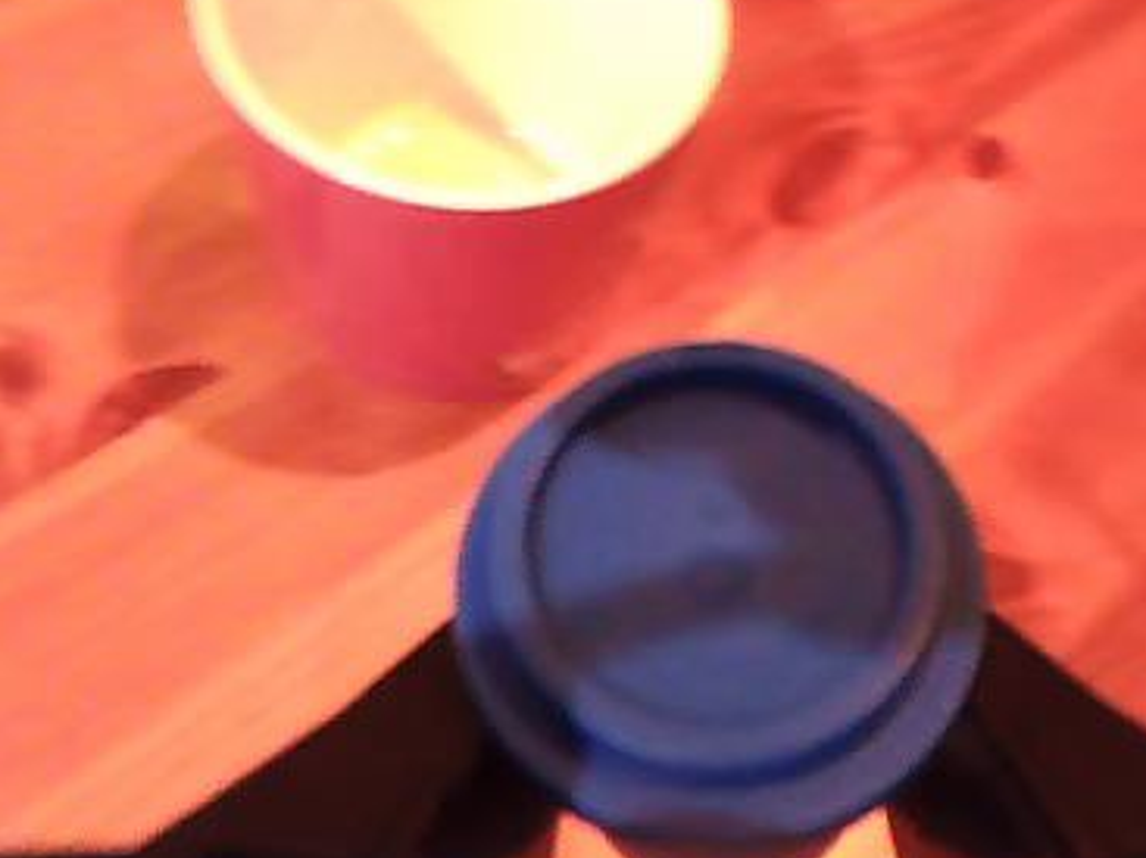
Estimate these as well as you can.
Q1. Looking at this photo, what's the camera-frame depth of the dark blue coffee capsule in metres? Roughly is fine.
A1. 0.09 meters.

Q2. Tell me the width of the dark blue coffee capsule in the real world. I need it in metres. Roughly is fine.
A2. 0.04 meters.

